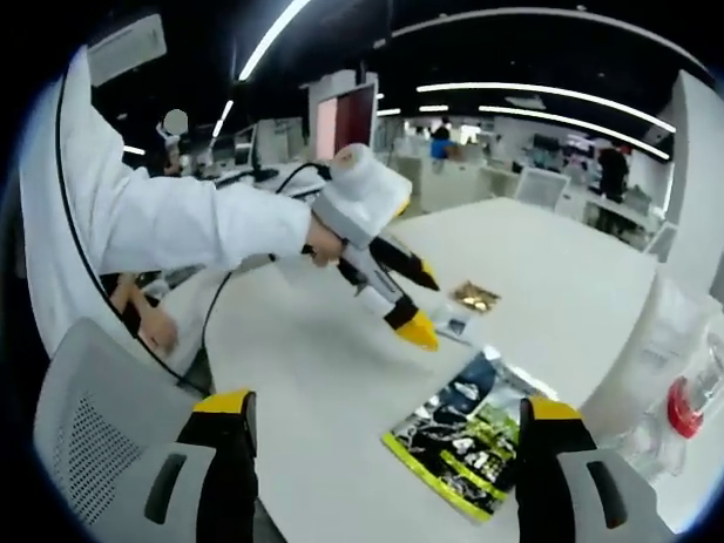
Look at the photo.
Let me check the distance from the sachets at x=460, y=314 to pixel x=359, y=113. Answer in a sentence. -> The vector from the sachets at x=460, y=314 to pixel x=359, y=113 has a length of 54.5 cm.
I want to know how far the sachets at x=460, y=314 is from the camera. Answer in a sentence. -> In this image, the depth of the sachets at x=460, y=314 is roughly 31.5 cm.
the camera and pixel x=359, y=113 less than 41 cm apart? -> nope
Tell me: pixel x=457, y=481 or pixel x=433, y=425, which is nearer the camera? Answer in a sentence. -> From the camera's viewpoint, the closer of pixel x=457, y=481 and pixel x=433, y=425 is pixel x=457, y=481.
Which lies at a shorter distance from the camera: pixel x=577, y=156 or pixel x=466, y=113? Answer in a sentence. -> Of pixel x=577, y=156 and pixel x=466, y=113, the one in front from the camera's view is pixel x=577, y=156.
